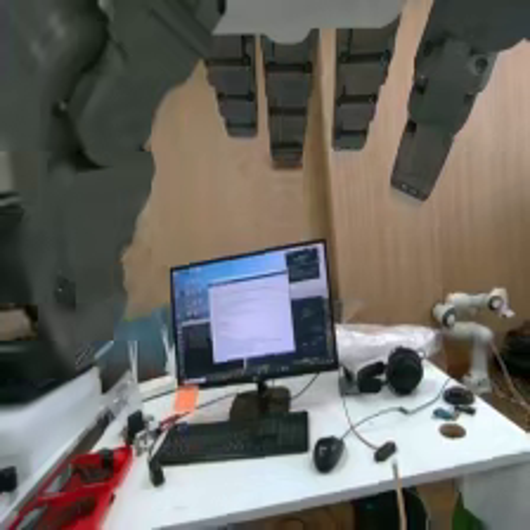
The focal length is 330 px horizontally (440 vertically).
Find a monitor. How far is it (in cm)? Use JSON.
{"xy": [256, 318], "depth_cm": 108.5}
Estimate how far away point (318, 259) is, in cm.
107.2
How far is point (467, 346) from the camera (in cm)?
276.1
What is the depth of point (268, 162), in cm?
281.5
